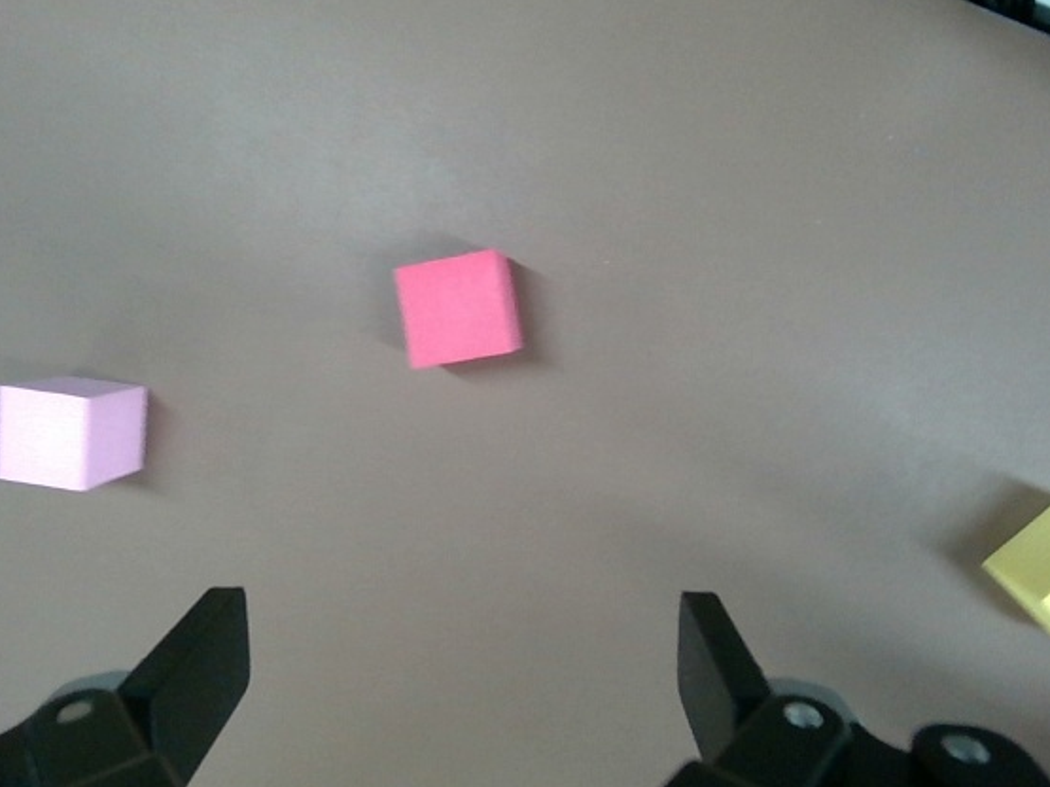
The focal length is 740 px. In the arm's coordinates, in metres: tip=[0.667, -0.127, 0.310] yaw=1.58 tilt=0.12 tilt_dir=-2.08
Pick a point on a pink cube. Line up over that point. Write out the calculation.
Pink cube: pixel (69, 432)
Spot straight below the gripper: (546, 437)
Offset right in the picture ≈ -0.292 m
Offset up in the picture ≈ 0.012 m
Picture right, in the arm's axes = (cos(yaw), sin(yaw)) = (cos(1.58), sin(1.58)) = (-0.009, 1.000)
Picture up, in the arm's axes = (-sin(yaw), cos(yaw)) = (-1.000, -0.009)
Move = offset right × picture right + offset up × picture up = -0.292 × (-0.009, 1.000) + 0.012 × (-1.000, -0.009) = (-0.009, -0.292) m
New position = tip + move = (0.667, -0.127) + (-0.009, -0.292) = (0.658, -0.419) m
Distance to move = √((-0.009)² + (-0.292)²) = 0.292 m
Lined up to begin with (within 0.02 m)? 0.292 ≥ 0.02, so no
